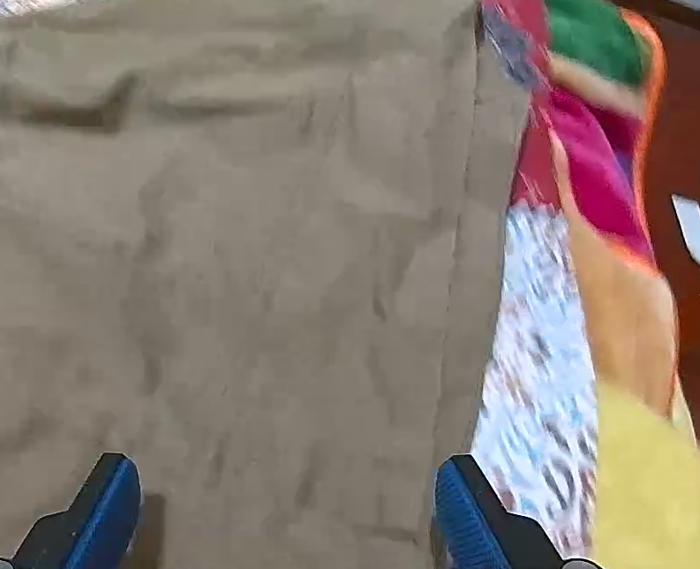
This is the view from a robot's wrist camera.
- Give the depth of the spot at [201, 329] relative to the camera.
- Around 14.8 centimetres.
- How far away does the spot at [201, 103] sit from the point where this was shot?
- Around 19.3 centimetres.
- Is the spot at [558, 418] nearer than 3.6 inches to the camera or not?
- No.
